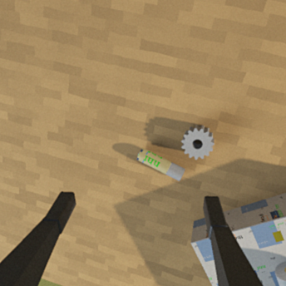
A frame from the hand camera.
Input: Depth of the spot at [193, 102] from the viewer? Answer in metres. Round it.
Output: 0.33 metres
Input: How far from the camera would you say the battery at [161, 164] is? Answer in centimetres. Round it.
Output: 34 centimetres
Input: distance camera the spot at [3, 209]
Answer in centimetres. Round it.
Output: 46 centimetres
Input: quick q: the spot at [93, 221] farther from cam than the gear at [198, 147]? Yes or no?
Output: Yes
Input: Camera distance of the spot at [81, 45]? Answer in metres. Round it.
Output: 0.35 metres
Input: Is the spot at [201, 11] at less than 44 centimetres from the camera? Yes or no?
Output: Yes
